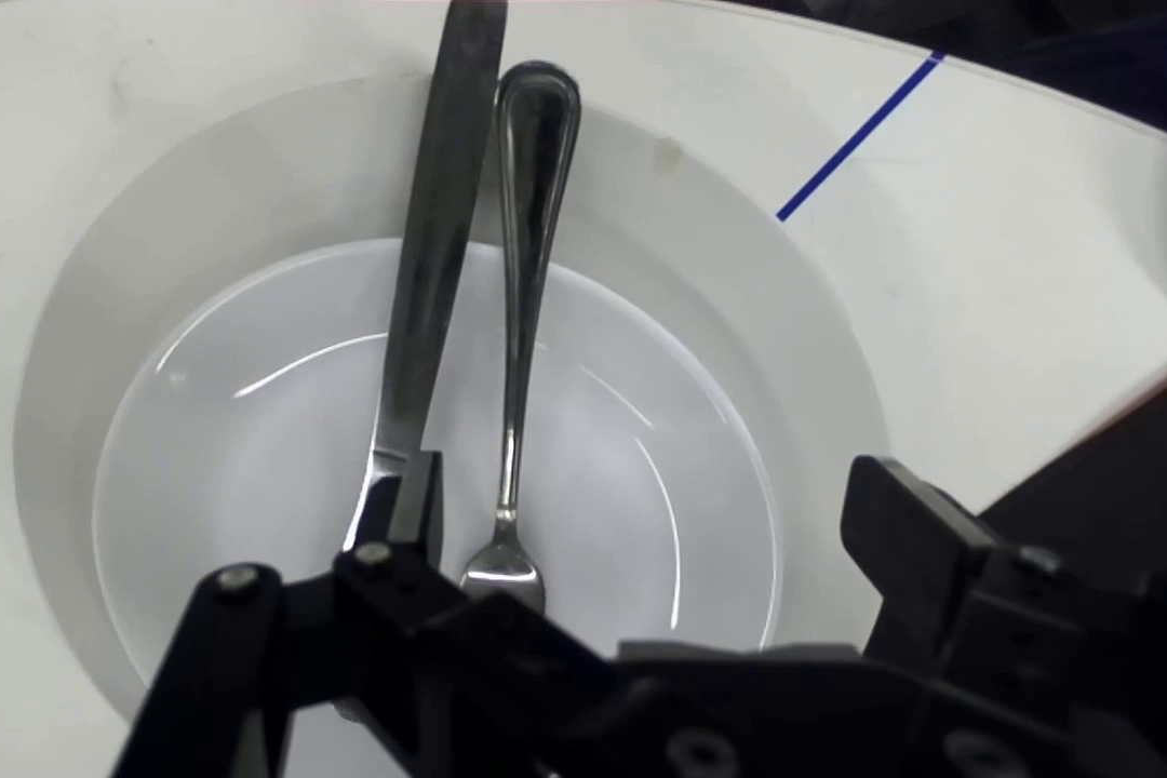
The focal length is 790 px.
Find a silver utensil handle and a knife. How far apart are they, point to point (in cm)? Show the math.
Silver utensil handle: pixel (537, 90), depth ≈ 16.6 cm
Knife: pixel (456, 179), depth ≈ 17.9 cm
Difference in the image plane ≈ 2.4 cm
Depth difference = 17.9 − 16.6 = 1.3 cm
Total distance = √(difference in the image plane² + depth difference²) = √(2.4² + 1.3²) = 2.7 cm
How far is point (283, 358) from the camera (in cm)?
21.8
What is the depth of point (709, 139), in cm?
20.3
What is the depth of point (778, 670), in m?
0.10
